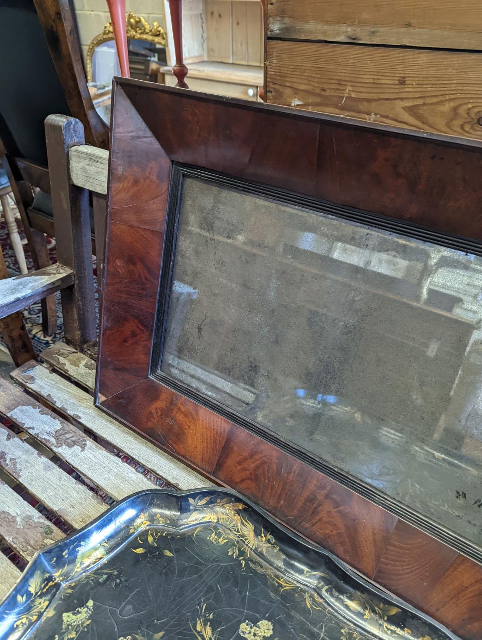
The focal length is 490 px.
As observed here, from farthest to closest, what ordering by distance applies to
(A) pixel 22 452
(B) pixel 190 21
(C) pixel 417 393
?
1. (B) pixel 190 21
2. (A) pixel 22 452
3. (C) pixel 417 393

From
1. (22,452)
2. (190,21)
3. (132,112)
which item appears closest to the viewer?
(132,112)

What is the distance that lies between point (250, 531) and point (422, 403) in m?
0.31

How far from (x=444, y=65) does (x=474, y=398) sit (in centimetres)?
43

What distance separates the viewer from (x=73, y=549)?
670 millimetres

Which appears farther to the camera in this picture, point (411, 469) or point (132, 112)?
point (132, 112)

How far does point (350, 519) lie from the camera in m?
0.64

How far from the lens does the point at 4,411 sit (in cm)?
97

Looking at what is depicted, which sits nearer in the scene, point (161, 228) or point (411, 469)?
point (411, 469)

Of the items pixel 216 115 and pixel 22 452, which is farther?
pixel 22 452

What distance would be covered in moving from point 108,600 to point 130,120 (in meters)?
0.67

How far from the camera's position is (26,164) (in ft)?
4.97

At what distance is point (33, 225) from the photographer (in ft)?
5.34

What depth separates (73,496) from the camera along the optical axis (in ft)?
2.65

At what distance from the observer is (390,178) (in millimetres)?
544

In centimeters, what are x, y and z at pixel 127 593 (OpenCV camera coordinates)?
(-15, 36, 63)

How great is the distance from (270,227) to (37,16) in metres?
1.06

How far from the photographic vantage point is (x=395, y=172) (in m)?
0.54

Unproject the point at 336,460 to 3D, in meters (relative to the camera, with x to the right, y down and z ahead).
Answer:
(0.13, 0.19, 0.66)

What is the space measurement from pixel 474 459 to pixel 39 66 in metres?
1.46

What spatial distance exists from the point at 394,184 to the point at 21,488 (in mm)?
1281

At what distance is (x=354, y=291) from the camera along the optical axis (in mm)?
620

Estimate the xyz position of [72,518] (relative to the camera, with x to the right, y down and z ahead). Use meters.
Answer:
(-0.27, 0.32, 0.77)
